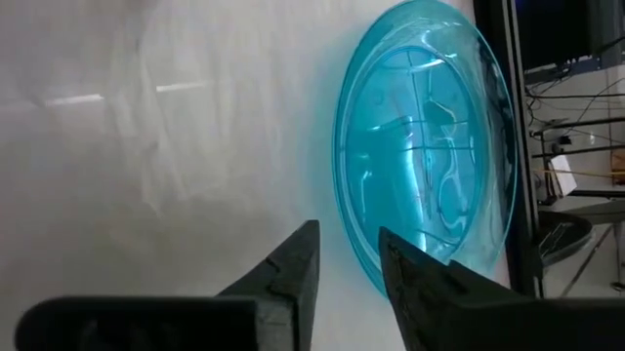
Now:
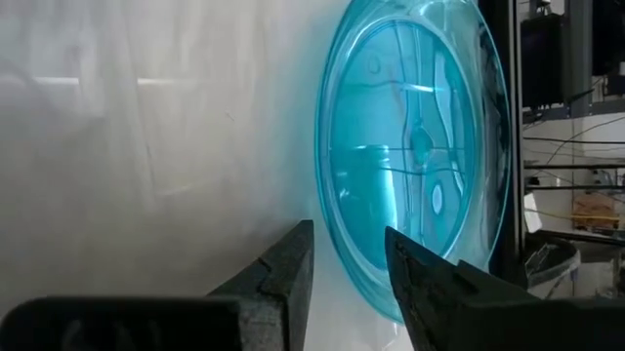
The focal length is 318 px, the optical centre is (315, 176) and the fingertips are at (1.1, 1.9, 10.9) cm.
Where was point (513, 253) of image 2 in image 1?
[526, 236]
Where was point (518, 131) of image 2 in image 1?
[522, 124]
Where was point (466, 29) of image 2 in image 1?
[465, 49]
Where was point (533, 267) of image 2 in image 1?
[548, 247]
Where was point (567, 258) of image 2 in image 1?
[583, 235]
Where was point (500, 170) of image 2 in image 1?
[507, 168]
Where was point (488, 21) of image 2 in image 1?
[485, 29]
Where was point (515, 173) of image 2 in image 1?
[523, 166]
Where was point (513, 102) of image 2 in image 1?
[514, 100]
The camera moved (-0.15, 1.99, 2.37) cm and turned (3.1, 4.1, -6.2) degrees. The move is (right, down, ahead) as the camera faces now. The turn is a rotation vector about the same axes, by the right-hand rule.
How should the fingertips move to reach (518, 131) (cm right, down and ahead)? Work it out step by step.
In image 1: (522, 124)
Lens distortion: small
With the camera's turn undone = (522, 124) rotated by (-3.1, -4.1, 6.2) degrees = (493, 164)
Parallax in y = 164 − 131 = 33 px
Pixels from centre = 164 − 176 = -12 px
Depth = (focal length × move down − pixels from centre × move ahead) / parallax = (318 × 1.99 − (-12) × 2.37) / 33 = (632.82 − (-28.44)) / 33 = 661.26 / 33 = 20.0 cm
Right of the camera = (x − centre x) × depth / focal length = (518 − 315) × 20.0 / 318 = 12.8 cm
Down from the camera = (y − centre y) × depth / focal length = (131 − 176) × 20.0 / 318 = -2.8 cm
From the fingertips = (right, down, depth) − fingertips = (12.8, -2.8, 20.0) − (1.1, 1.9, 10.9) = (11.7, -4.7, 9.1) cm
Would closing now pinch that exact spot? no
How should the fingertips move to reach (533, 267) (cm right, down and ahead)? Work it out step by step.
In image 1: (548, 247)
Lens distortion: small
With the camera's turn undone = (548, 247) rotated by (-3.1, -4.1, 6.2) degrees = (508, 284)
Parallax in x = 508 − 533 = -25 px
Pixels from centre = 508 − 315 = 193 px
Depth = (focal length × move right − pixels from centre × move ahead) / parallax = (318 × (-0.15) − 193 × 2.37) / (-25) = (-47.7 − 457.41) / (-25) = -505.11 / (-25) = 20.2 cm
Right of the camera ≈ 14.1 cm
Down from the camera ≈ 5.9 cm
From the fingertips = (right, down, depth) − fingertips = (14.1, 5.9, 20.2) − (1.1, 1.9, 10.9) = (13.0, 4.0, 9.3) cm
Would closing now pinch that exact spot? no
